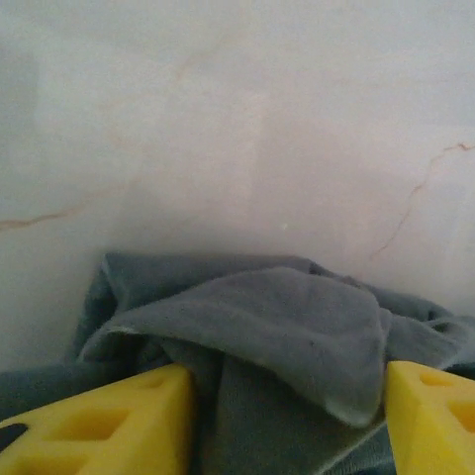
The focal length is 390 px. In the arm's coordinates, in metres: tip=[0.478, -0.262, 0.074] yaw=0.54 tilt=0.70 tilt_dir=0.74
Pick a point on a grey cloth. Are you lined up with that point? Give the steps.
Grey cloth: at (286, 341)
Going straight down, the gripper lands at: (292, 381)
Offset right in the picture: about -0.002 m
Offset up in the picture: about 0.012 m
Picture right, in the arm's axes = (cos(yaw), sin(yaw)) = (cos(0.54), sin(0.54)) = (0.858, 0.514)
Picture up, in the arm's axes = (-sin(yaw), cos(yaw)) = (-0.514, 0.858)
Move = offset right * picture right + offset up * picture up = -0.002 * (0.858, 0.514) + 0.012 * (-0.514, 0.858) = (-0.008, 0.009) m
Goal = tip + move = (0.478, -0.262) + (-0.008, 0.009) = (0.470, -0.253) m
Length of the move = sqrt((-0.008)^2 + 0.009^2) = 0.012 m
Lined up (within 0.02 m)? 0.012 < 0.02, so yes
